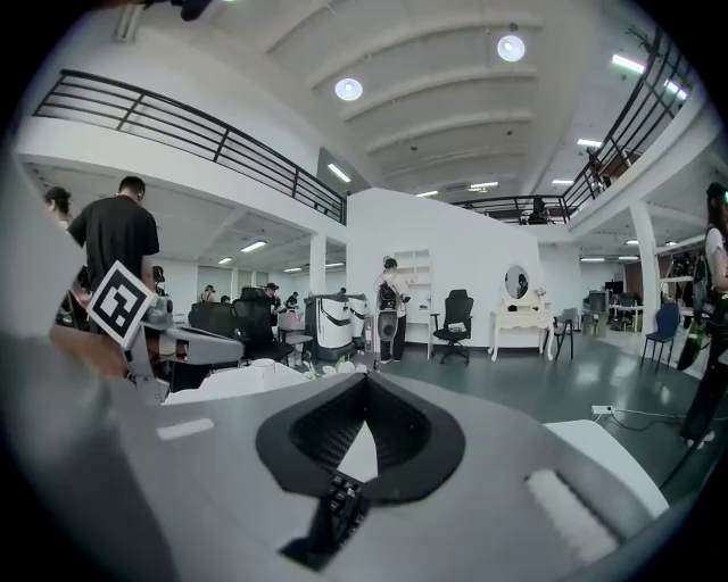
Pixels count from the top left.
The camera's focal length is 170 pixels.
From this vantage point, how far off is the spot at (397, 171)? ~511.0 cm
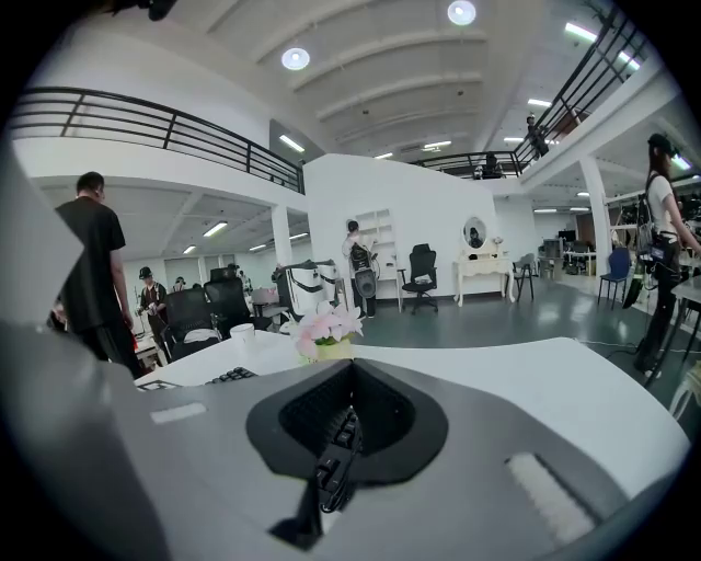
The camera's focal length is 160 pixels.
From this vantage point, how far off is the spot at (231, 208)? ~272.4 cm
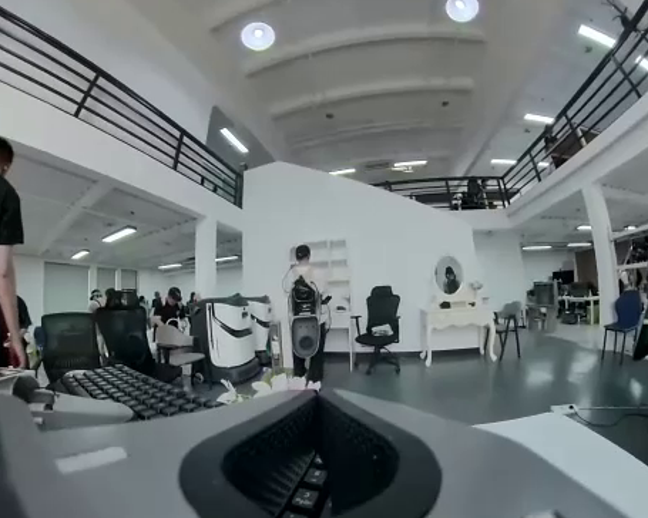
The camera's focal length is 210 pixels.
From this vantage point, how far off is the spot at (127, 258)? ~445.8 cm
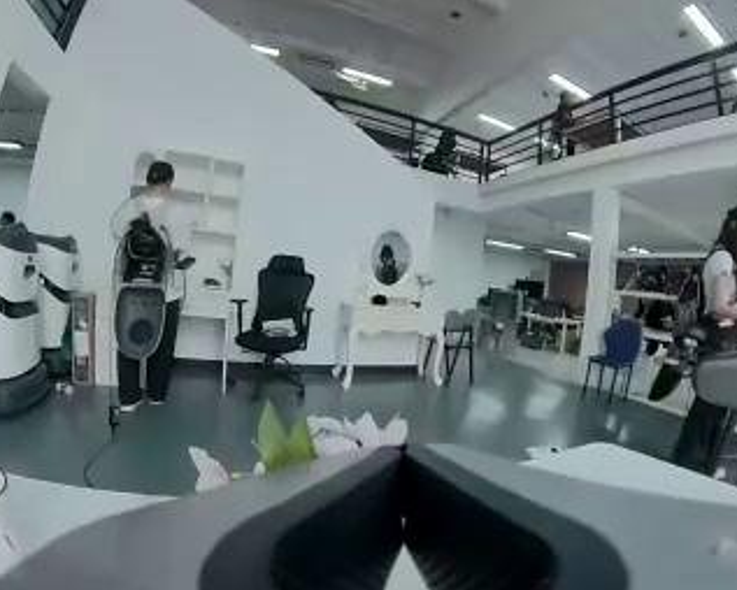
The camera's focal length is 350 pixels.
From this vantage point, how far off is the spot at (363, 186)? ~311.3 cm
